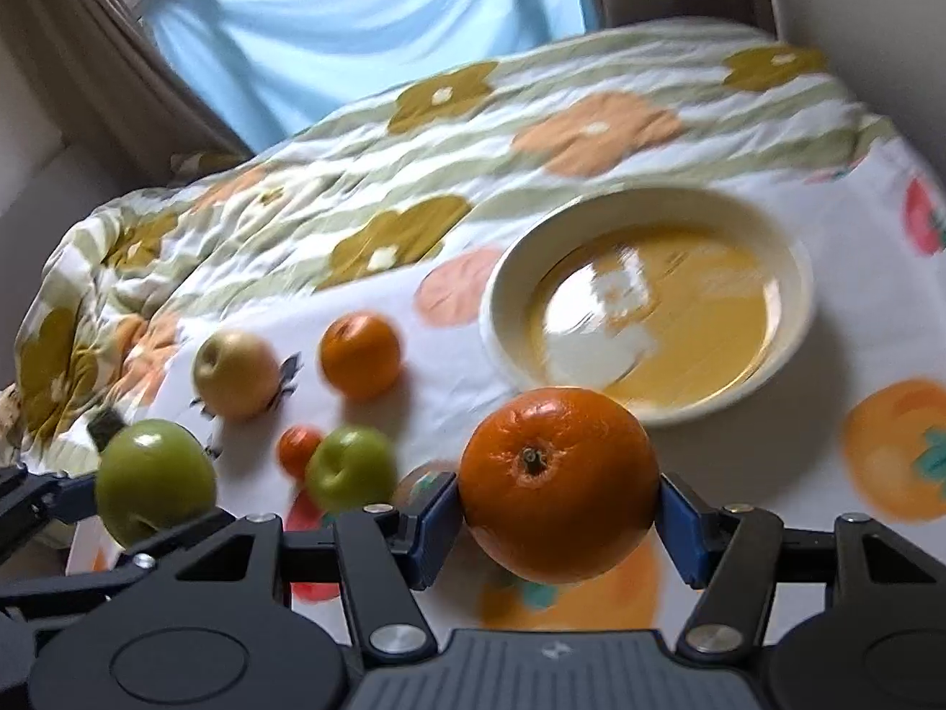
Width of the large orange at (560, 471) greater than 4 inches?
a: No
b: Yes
a

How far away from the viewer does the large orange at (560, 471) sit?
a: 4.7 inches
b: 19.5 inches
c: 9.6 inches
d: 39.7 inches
a

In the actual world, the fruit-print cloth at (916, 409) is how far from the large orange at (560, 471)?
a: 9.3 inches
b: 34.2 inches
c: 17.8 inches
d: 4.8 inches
a

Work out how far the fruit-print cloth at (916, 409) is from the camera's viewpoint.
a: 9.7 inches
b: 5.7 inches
a

